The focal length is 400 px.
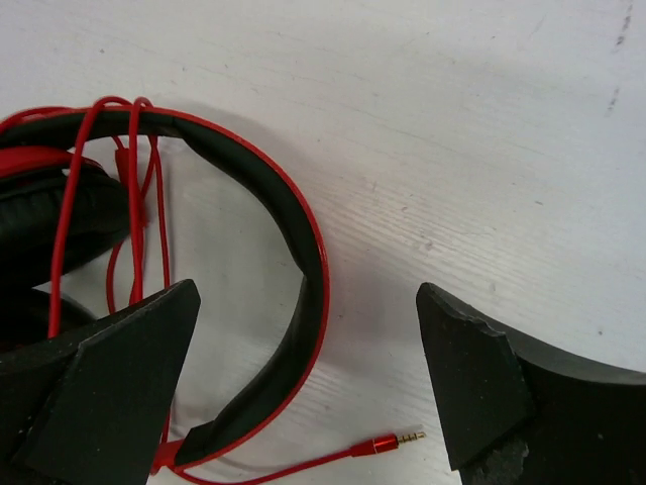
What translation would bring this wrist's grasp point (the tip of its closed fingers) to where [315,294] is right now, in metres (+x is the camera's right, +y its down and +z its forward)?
(0.003, 0.005, 0.037)

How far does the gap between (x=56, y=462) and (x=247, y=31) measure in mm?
215

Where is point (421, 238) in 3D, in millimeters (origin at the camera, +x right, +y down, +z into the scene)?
(50, -5, 201)

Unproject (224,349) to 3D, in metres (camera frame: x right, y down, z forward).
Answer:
(-0.053, 0.054, 0.212)

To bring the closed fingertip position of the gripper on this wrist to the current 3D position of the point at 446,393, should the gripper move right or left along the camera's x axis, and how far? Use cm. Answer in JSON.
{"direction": "right", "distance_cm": 4.1}

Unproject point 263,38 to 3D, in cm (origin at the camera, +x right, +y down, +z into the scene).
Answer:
(-3.3, -11.5, 21.5)

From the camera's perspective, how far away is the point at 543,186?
0.195 m

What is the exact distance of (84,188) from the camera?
0.553 ft

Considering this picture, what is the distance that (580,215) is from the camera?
192 millimetres

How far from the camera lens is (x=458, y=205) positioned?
0.200 meters

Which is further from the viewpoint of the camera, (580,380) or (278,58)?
(278,58)

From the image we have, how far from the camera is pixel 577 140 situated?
19.3 cm

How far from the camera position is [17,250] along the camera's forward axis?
0.156 metres

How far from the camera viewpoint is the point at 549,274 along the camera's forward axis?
19.3cm

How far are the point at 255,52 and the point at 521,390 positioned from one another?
209 millimetres

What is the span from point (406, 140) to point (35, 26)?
0.229 meters

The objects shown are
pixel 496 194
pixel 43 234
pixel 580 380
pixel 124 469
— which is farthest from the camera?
pixel 496 194

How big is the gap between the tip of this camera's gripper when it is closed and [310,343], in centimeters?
4.6

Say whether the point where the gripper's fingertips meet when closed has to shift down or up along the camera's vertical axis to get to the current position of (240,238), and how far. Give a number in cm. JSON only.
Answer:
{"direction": "up", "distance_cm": 2.2}

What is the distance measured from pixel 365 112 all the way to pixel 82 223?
0.145 m

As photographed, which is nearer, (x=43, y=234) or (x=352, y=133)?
(x=43, y=234)

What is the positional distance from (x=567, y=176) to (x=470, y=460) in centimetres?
15.6

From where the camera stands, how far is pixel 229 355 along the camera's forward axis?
0.212m

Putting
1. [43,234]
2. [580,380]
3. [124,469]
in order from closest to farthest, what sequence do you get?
[580,380]
[124,469]
[43,234]

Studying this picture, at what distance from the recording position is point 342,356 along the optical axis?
20.4 cm

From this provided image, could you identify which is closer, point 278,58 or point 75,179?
point 75,179

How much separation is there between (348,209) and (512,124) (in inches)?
3.64
